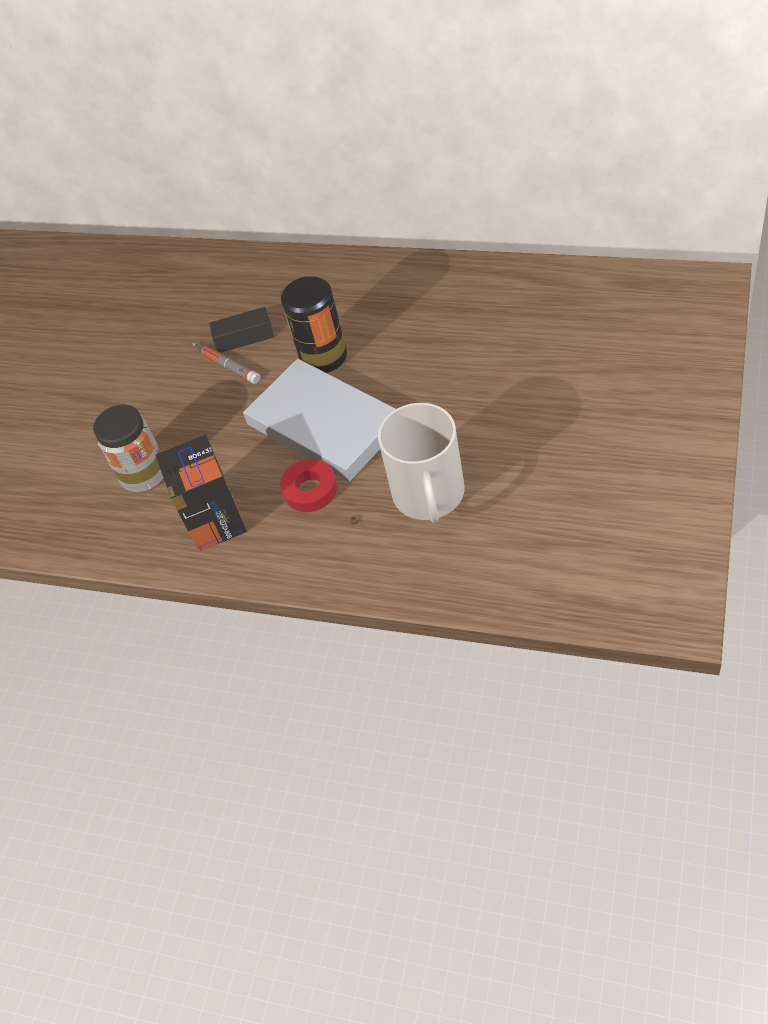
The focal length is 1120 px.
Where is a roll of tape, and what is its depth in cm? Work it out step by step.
Position in the image: (314, 495)
Edge pixels: (283, 494), (334, 476)
Size in the image = sqrt((334 - 283)^2 + (494 - 476)^2) = 54 px
True size ≈ 6.6 cm
Depth = focal length * true size / size in the image = 1120 * 6.6 / 54 = 136.9 cm
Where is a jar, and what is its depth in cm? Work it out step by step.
Position in the image: (128, 447)
Edge pixels: (109, 408), (149, 488)
Size in the image = sqrt((149 - 109)^2 + (488 - 408)^2) = 89 px
True size ≈ 11.5 cm
Depth = focal length * true size / size in the image = 1120 * 11.5 / 89 = 144.7 cm
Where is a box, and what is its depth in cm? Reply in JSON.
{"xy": [320, 418], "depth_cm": 143.6}
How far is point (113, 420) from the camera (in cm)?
137.8
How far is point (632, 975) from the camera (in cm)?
178.0
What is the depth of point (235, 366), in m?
1.528
